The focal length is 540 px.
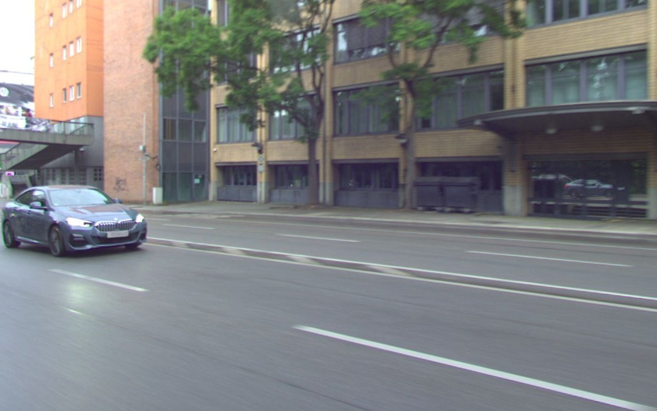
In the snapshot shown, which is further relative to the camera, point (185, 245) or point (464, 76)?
point (464, 76)

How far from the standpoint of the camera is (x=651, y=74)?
20.9m

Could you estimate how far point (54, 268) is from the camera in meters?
11.6

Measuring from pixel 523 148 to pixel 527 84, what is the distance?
2.98 metres

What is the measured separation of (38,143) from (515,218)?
3503 cm

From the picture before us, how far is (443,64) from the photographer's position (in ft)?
89.2

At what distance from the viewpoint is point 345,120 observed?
106ft

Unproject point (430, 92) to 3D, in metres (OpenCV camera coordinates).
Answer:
(4.36, -4.69, 22.84)

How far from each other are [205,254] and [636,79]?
64.6 feet

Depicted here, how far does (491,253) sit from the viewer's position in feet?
36.2

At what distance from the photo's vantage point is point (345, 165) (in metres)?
32.8

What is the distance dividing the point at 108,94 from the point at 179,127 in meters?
6.11

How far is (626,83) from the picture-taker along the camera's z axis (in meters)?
22.3

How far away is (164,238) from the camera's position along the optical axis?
14.7 meters

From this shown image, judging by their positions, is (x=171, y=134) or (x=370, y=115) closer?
(x=370, y=115)

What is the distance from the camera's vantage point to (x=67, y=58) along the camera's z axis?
49.7 meters

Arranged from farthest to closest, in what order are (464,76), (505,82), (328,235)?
(464,76), (505,82), (328,235)

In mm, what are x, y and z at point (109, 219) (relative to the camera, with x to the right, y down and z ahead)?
(-5009, 295, 12372)

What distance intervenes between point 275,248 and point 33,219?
532 centimetres

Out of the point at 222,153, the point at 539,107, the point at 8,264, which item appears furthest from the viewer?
the point at 222,153

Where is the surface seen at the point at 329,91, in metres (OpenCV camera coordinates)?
(0.04, -6.70, 32.33)

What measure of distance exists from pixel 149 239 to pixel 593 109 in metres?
15.7

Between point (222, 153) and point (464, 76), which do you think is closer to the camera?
point (464, 76)
